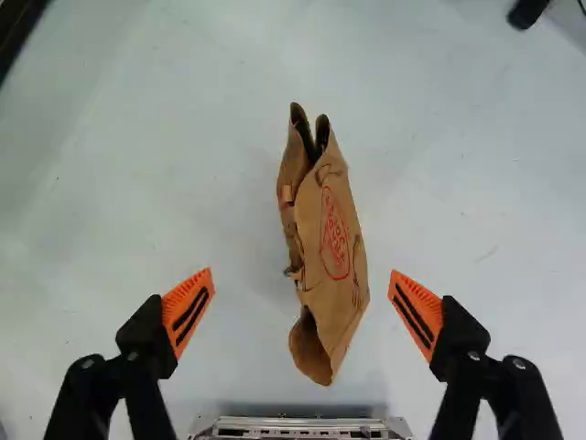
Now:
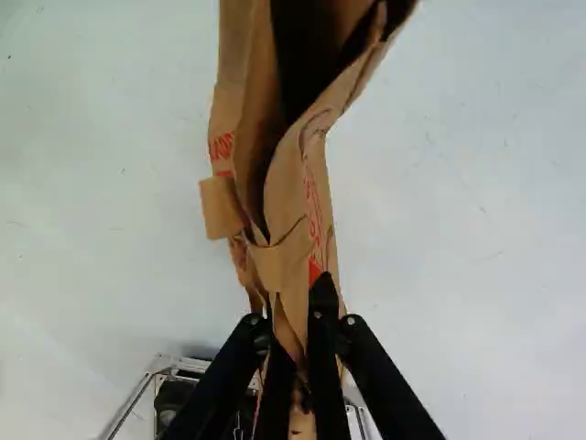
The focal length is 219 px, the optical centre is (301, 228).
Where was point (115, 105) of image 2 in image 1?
[145, 199]
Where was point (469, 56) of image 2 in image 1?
[406, 102]
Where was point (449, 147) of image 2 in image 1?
[413, 171]
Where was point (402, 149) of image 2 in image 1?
[375, 182]
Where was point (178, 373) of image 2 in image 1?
[218, 433]
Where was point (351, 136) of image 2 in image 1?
hidden
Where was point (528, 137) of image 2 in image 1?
[479, 147]
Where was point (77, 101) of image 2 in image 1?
[114, 201]
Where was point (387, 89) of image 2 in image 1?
[349, 141]
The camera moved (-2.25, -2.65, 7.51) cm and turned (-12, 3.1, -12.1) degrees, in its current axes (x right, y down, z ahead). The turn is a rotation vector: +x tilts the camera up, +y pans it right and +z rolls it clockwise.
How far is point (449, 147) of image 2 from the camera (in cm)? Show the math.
Same point in image 1: (413, 171)
Lens distortion: small
Corrected for the turn = (413, 171) rotated by (12, -3.1, 12.1) degrees = (420, 147)
Parallax in x = 420 − 449 = -29 px
Pixels from centre = 420 − 301 = 119 px
Depth = (focal length × move right − pixels from centre × move ahead) / parallax = (219 × (-2.25) − 119 × 7.51) / (-29) = (-492.75 − 893.69) / (-29) = -1386.44 / (-29) = 47.8 cm
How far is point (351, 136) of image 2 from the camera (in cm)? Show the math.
Same point in image 1: hidden, so can't triangulate
Estimated depth ≈ 47.4 cm
